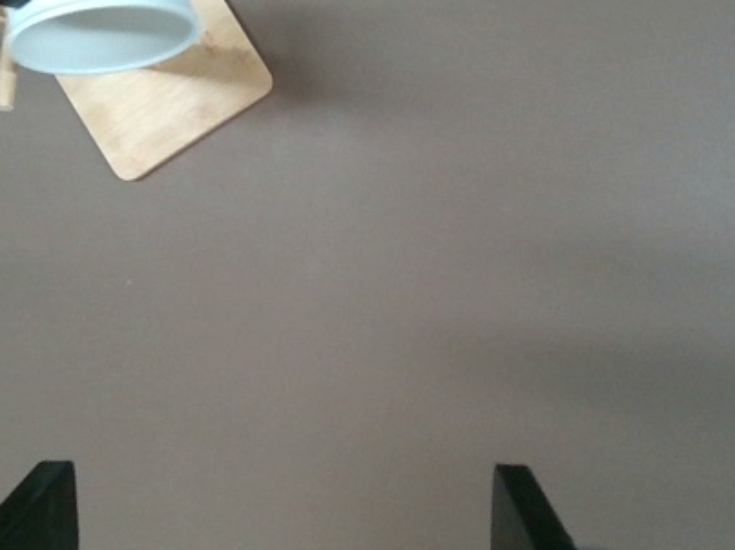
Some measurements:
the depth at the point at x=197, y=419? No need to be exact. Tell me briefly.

From where the picture was taken, the point at x=197, y=419 is about 63 centimeters away.

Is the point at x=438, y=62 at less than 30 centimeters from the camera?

no

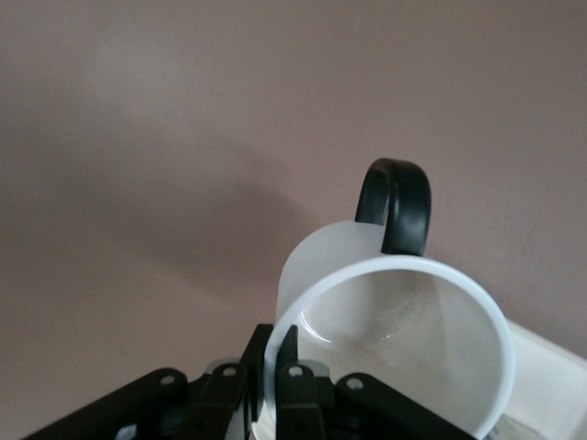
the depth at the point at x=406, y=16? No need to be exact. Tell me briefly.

From where the picture was taken, the point at x=406, y=16 is about 32 centimeters away.

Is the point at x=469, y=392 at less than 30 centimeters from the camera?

yes

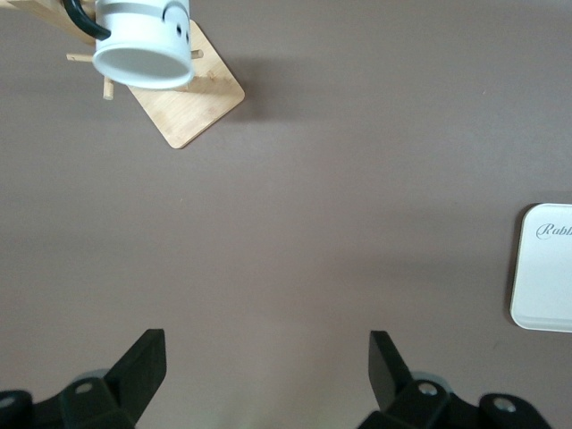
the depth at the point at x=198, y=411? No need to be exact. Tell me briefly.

From where the picture was taken, the point at x=198, y=411 is about 69 centimeters away.

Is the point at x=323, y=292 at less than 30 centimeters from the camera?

no

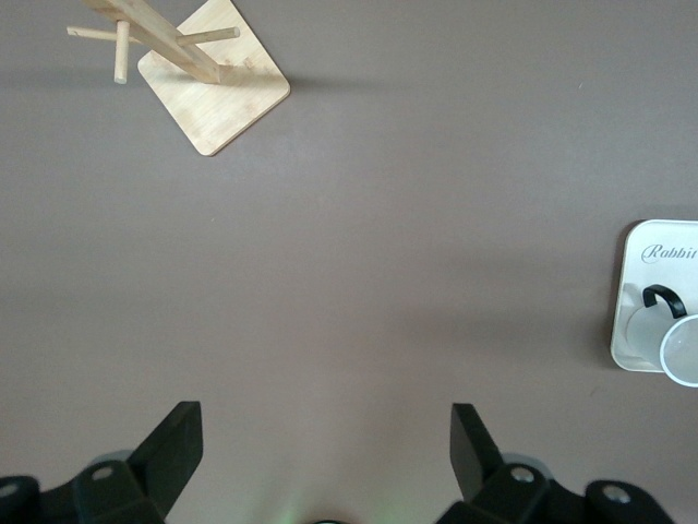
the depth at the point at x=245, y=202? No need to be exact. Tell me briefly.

From where the picture was taken, the point at x=245, y=202 is about 62 centimeters away.

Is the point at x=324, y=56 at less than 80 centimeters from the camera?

yes

